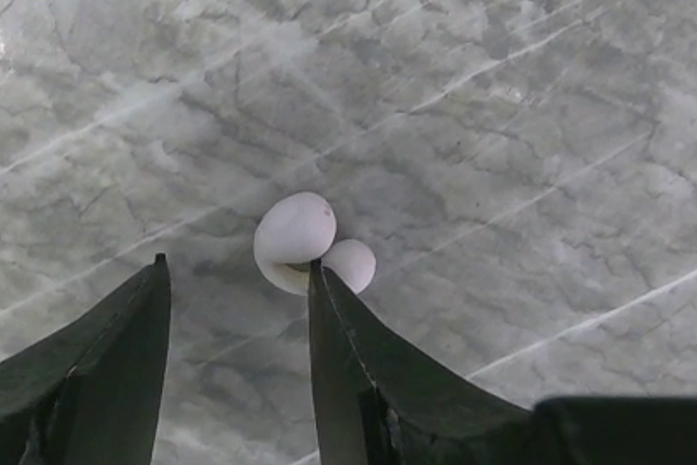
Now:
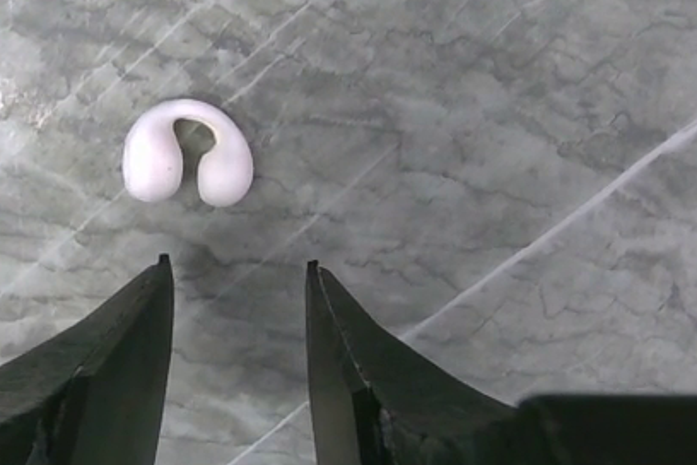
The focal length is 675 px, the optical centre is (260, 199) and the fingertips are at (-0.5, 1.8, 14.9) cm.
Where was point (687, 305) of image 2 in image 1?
out of view
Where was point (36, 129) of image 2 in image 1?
[319, 38]
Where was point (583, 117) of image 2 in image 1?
out of view
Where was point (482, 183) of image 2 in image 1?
out of view
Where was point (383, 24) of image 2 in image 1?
[680, 13]
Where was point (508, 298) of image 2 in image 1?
[690, 303]
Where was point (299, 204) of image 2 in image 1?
[542, 173]
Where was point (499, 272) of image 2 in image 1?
[692, 277]
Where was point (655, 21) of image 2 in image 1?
out of view
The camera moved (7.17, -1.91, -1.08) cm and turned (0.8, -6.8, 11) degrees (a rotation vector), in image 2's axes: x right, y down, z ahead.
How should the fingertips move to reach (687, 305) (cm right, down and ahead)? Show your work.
Same point in image 1: out of view, so can't triangulate
Depth by eye ≈ 17.1 cm
Right of the camera ≈ 11.0 cm
Down from the camera ≈ 2.7 cm
Offset = (right, down, depth) − fingertips = (11.0, 2.7, 17.1) − (-0.5, 1.8, 14.9) = (11.5, 0.9, 2.2) cm
Between the fingers? no
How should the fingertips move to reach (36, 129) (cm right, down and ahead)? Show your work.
Same point in image 1: (319, 38)
Lens distortion: small
Without the rotation = (319, 38) rotated by (-0.8, 6.8, -11) degrees = (369, 29)
Parallax in x = 369 − 36 = 333 px
Pixels from centre = 369 − 260 = 109 px
Depth = (focal length × move right − pixels from centre × move ahead) / parallax = (675 × 7.17 − 109 × (-1.08)) / 333 = (4839.75 − (-117.72)) / 333 = 4957.47 / 333 = 14.9 cm
Right of the camera = (x − centre x) × depth / focal length = (36 − 260) × 14.9 / 675 = -4.9 cm
Down from the camera = (y − centre y) × depth / focal length = (129 − 199) × 14.9 / 675 = -1.5 cm
Offset = (right, down, depth) − fingertips = (-4.9, -1.5, 14.9) − (-0.5, 1.8, 14.9) = (-4.4, -3.3, 0.0) cm
Between the fingers? no
